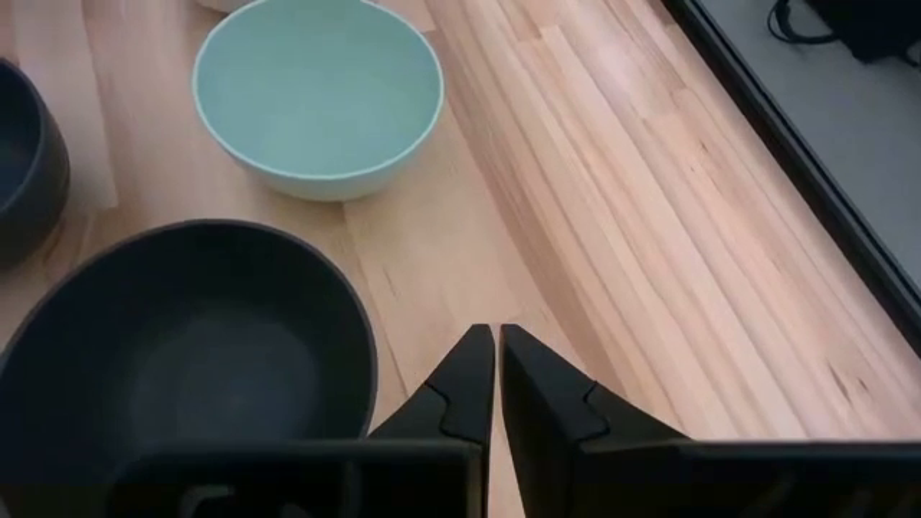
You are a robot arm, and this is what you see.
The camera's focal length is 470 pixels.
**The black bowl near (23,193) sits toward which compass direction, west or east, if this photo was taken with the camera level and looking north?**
West.

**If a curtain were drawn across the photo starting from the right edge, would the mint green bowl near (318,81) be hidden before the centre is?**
No.

